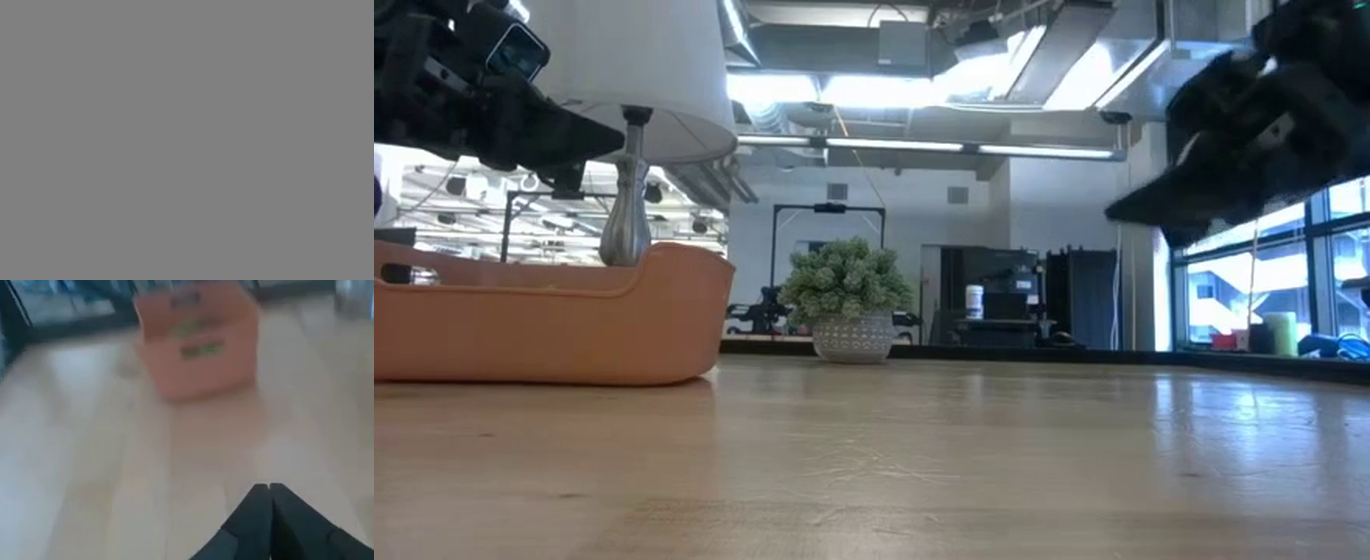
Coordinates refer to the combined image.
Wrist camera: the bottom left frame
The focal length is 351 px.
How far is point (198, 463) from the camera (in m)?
0.32
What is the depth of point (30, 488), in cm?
32.1
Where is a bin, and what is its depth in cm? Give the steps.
Location: (197, 341)
Edges: (138, 352), (258, 328)
Span in the image = √((258 - 138)² + (352 - 328)²) = 122 px
Real span ≈ 12.7 cm
Distance from the camera = focal length · real span / span in the image = 351 · 12.7 / 122 = 36.5 cm
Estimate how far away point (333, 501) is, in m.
0.26
